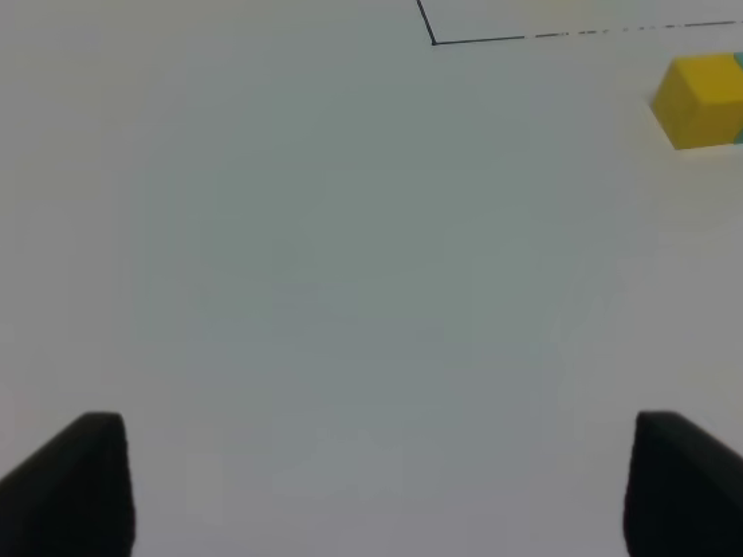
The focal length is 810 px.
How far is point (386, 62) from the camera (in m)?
0.504
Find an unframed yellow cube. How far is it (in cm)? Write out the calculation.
Pixel: (704, 102)
Opposite edges: (702, 56), (710, 143)
Size in the image = sqrt((710 - 702)**2 + (143 - 56)**2) = 87 px
True size ~ 5.0 cm
Distance from the camera = focal length * true size / size in the image = 810 * 5.0 / 87 = 46.6 cm
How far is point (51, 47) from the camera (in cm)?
49.4
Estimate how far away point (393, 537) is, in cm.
33.1
